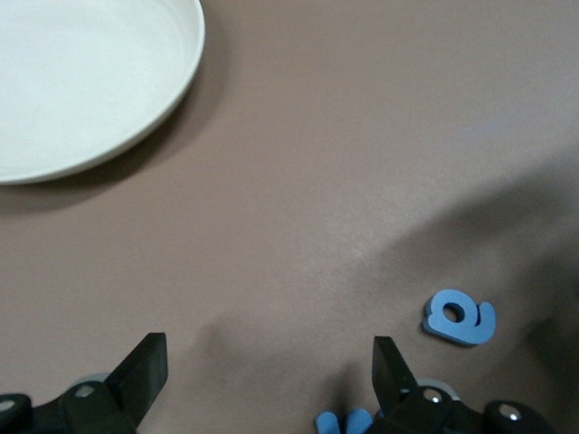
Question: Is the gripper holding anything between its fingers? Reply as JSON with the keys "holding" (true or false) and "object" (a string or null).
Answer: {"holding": false, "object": null}

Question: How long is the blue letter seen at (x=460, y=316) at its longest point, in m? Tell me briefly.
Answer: 0.035 m.

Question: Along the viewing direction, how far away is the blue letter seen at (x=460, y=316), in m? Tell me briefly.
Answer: Depth: 0.179 m.

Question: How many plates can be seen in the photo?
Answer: There is one plate, partly in view.

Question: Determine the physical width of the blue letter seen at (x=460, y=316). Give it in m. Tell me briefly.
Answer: Best guess: 0.025 m.

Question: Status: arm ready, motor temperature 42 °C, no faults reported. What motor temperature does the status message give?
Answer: The status message gives a motor temperature of 42 °C.

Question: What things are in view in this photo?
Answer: A white plate, a blue letter-shaped piece, another blue piece partly hidden at the bottom edge, and two black gripper fingers are in view on a brownish-grey surface.

